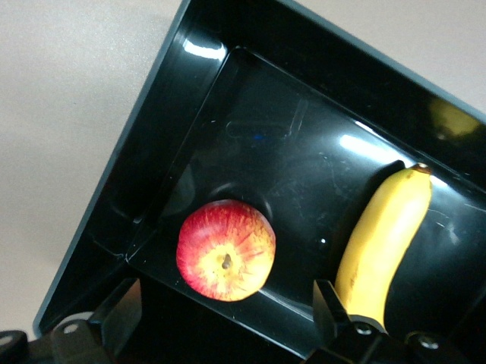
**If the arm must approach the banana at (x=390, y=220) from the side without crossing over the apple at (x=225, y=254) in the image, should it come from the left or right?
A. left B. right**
B. right

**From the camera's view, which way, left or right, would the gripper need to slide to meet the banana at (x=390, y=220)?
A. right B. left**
A. right

